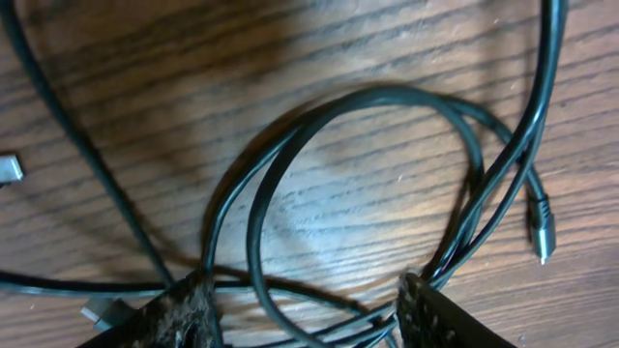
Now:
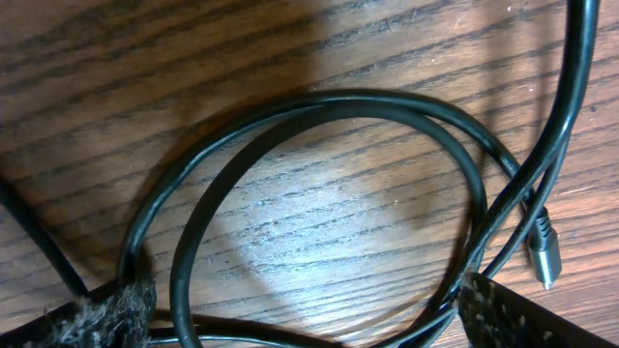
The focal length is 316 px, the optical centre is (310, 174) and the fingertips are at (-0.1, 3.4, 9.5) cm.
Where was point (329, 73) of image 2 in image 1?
[350, 69]
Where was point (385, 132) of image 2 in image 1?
[393, 119]
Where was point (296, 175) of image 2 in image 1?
[319, 152]
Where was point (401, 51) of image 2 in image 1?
[409, 53]
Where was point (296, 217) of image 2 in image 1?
[317, 189]
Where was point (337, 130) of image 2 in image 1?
[354, 116]
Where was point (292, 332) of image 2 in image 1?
[317, 289]
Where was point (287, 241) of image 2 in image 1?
[308, 209]
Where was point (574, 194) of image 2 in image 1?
[549, 177]
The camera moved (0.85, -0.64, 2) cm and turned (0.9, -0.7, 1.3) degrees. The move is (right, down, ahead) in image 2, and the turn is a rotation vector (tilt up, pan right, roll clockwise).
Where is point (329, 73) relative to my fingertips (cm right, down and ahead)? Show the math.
Same point in image 1: (350, 69)
Lens distortion: small
With the camera's turn undone = (350, 69) rotated by (-0.9, 0.7, -1.3) degrees = (351, 73)
Disparity in x = 351 - 329 = 22 px
Pixels from centre = 351 - 310 = 41 px
Depth = (focal length * move right - pixels from centre * move ahead) / disparity = (316 * 0.85 - 41 * 2) / 22 = (268.6 - 82) / 22 = 186.6 / 22 = 8.5 cm
Right of the camera = (x - centre x) * depth / focal length = (329 - 310) * 8.5 / 316 = 0.5 cm
Down from the camera = (y - centre y) * depth / focal length = (73 - 174) * 8.5 / 316 = -2.7 cm
From the fingertips = (right, down, depth) - fingertips = (0.5, -2.7, 8.5) - (-0.1, 3.4, 9.5) = (0.6, -6.1, -1.0) cm
Between the fingers? no
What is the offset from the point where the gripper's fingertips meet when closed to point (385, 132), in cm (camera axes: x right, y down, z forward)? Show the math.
Same point in image 1: (393, 119)
Lens distortion: small
With the camera's turn undone = (393, 119) rotated by (-0.9, 0.7, -1.3) degrees = (396, 122)
Disparity in x = 396 - 385 = 11 px
Pixels from centre = 396 - 310 = 86 px
Depth = (focal length * move right - pixels from centre * move ahead) / disparity = (316 * 0.85 - 86 * 2) / 11 = (268.6 - 172) / 11 = 96.6 / 11 = 8.8 cm
Right of the camera = (x - centre x) * depth / focal length = (385 - 310) * 8.8 / 316 = 2.1 cm
Down from the camera = (y - centre y) * depth / focal length = (132 - 174) * 8.8 / 316 = -1.2 cm
From the fingertips = (right, down, depth) - fingertips = (2.1, -1.2, 8.8) - (-0.1, 3.4, 9.5) = (2.2, -4.6, -0.7) cm
Between the fingers? no
